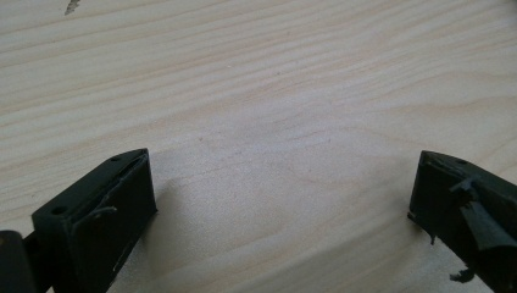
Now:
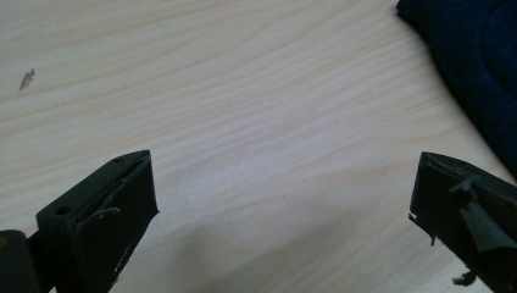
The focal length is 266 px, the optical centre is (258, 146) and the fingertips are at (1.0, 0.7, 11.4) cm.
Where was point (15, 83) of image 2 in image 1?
[60, 8]
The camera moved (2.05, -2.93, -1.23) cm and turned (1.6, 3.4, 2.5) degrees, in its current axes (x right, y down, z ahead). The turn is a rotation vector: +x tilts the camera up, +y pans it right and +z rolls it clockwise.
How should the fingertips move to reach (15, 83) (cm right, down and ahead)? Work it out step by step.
Same point in image 1: (60, 8)
Lens distortion: small
With the camera's turn undone = (60, 8) rotated by (-1.6, -3.4, -2.5) degrees = (31, 20)
Disparity in y = 20 − 83 = -63 px
Pixels from centre = 20 − 146 = -126 px
Depth = (focal length × move down − pixels from centre × move ahead) / disparity = (266 × (-2.93) − (-126) × (-1.23)) / (-63) = (-779.38 − 154.98) / (-63) = -934.36 / (-63) = 14.8 cm
Right of the camera ≈ -13.7 cm
Down from the camera ≈ -3.6 cm
Offset = (right, down, depth) − fingertips = (-13.7, -3.6, 14.8) − (1.0, 0.7, 11.4) = (-14.7, -4.3, 3.4) cm
Would closing now pinch that exact spot? no
